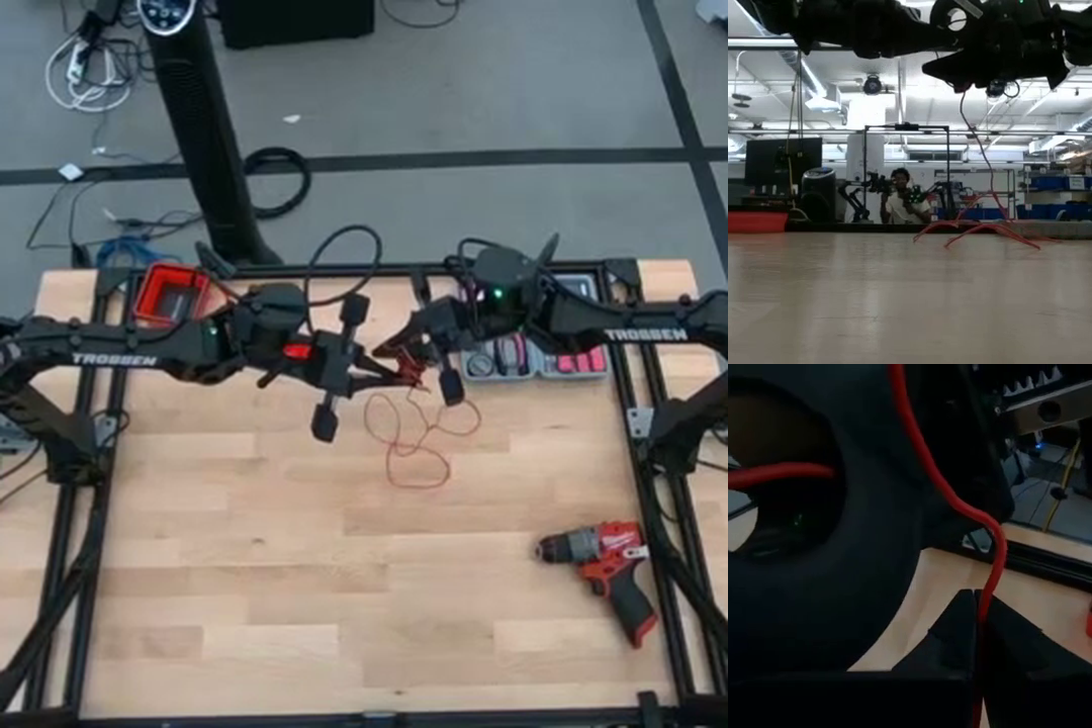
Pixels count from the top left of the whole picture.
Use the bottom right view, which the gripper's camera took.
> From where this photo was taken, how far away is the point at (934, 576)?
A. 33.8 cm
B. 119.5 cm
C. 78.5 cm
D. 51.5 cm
D
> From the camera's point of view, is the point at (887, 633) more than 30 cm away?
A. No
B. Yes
B
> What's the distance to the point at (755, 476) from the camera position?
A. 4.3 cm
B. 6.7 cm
B
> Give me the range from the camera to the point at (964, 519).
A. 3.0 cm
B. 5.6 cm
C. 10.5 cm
C
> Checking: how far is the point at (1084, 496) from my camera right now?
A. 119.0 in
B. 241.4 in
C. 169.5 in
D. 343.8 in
A
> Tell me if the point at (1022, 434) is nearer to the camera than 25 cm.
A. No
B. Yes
B
